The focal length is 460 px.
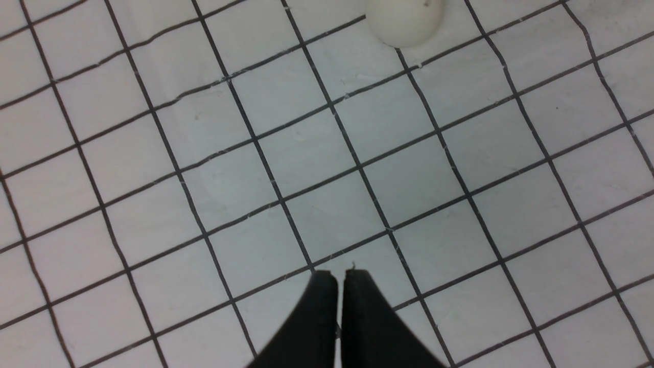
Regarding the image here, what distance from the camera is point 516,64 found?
0.267 m

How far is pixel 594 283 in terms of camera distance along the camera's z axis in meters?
0.253

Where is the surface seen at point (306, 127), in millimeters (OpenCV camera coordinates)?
(-13, -37, 269)

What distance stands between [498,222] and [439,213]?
0.033 meters

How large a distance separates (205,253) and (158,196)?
0.044 meters

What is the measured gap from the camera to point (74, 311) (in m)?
0.264

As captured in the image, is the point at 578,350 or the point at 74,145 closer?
the point at 578,350

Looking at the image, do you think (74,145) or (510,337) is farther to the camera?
(74,145)

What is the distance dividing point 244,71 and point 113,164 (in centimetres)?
9.5

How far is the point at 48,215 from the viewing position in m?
0.271

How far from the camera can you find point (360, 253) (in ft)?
0.852

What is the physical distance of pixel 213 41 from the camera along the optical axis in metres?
0.278

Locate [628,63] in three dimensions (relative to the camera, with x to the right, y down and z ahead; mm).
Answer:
(171, -72, 264)

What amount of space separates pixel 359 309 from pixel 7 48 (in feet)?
0.984

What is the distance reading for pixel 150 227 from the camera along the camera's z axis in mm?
267

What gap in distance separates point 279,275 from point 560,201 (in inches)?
6.40

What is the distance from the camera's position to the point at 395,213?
26.1 cm

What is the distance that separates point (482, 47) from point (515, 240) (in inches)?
4.43

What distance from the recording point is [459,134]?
264mm

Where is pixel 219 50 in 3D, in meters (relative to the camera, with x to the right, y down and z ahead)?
(-0.065, -0.083, 0.277)
